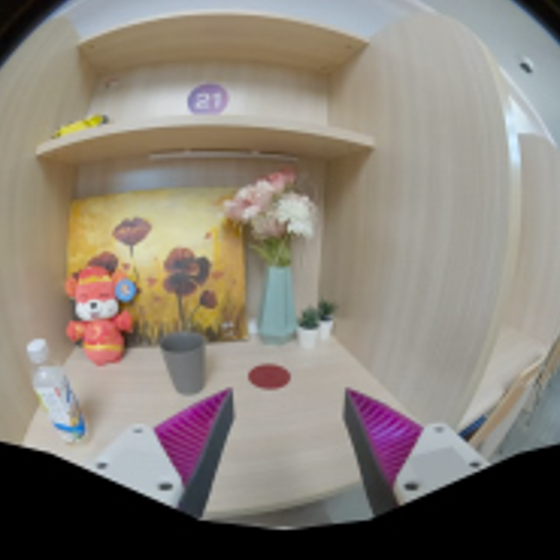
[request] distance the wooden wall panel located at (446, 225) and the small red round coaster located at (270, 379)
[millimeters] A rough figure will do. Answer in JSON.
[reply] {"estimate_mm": 441}
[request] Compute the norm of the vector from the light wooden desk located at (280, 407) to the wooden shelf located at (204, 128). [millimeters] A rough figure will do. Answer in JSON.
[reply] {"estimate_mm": 540}
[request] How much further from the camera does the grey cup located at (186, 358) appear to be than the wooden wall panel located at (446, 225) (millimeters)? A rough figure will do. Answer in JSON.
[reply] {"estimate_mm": 85}
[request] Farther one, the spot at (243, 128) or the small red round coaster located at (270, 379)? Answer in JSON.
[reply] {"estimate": "small red round coaster located at (270, 379)"}
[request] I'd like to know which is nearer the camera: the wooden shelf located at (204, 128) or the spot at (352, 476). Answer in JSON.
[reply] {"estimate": "spot at (352, 476)"}
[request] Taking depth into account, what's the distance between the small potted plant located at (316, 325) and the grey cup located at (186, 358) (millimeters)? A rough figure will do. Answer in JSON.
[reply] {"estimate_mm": 349}
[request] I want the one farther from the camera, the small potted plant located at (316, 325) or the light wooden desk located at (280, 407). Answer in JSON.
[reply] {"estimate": "small potted plant"}
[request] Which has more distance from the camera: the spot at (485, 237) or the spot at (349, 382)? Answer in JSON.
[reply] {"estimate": "spot at (349, 382)"}
